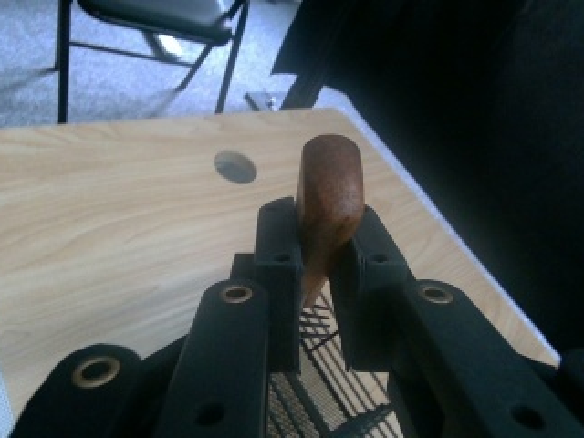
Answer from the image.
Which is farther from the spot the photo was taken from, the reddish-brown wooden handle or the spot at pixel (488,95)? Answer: the spot at pixel (488,95)
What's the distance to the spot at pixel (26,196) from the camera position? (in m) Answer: 0.309 m
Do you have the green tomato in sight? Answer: no
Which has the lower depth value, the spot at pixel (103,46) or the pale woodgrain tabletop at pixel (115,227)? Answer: the pale woodgrain tabletop at pixel (115,227)
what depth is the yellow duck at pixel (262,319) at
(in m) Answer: This photo doesn't show any yellow duck.
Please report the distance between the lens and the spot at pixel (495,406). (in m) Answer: 0.049 m
